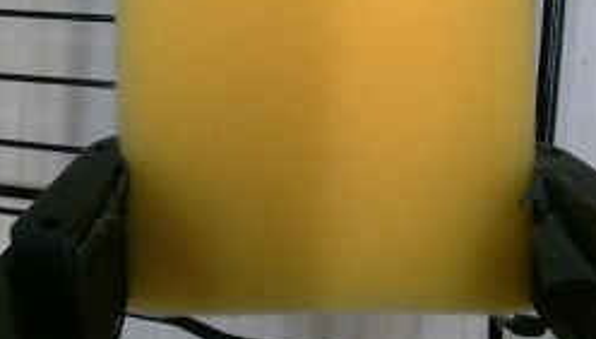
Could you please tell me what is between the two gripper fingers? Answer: A yellow, sponge-like block is between the two gripper fingers.
Camera distance of the spot at <573, 68>? Answer: 6.1 inches
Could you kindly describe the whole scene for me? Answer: A large yellow block that looks like foam or sponge fills the middle of the view, with a black gripper finger on each side of it. Behind it are thin black wires or bars, seen mostly at the left and right. The background surface is pale, whitish grey.
Identify whichever of the spot at <570, 256> and the spot at <589, 56> lies farther from the camera. Answer: the spot at <589, 56>
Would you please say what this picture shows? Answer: The picture shows a close-up of a yellow foam block held between the two black fingers of a gripper.
depth from camera for the spot at <73, 99> Answer: 6.9 inches
Tell me the distance between the camera and the sponge at <323, 82>. Answer: 3.3 inches
